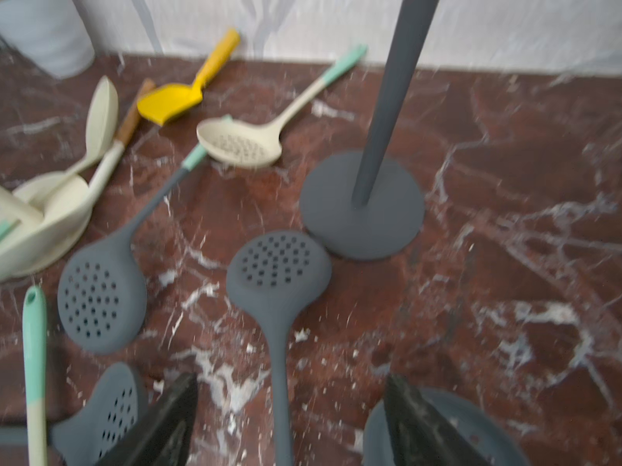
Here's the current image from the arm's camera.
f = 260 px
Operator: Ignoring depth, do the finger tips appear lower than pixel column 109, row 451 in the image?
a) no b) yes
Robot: a
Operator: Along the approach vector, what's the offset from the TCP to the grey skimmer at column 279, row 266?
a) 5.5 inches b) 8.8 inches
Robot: a
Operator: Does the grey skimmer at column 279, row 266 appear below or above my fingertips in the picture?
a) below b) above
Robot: b
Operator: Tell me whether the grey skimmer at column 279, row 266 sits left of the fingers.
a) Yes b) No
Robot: a
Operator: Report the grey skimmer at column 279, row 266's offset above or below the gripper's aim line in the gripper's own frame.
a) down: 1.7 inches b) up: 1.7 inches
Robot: a
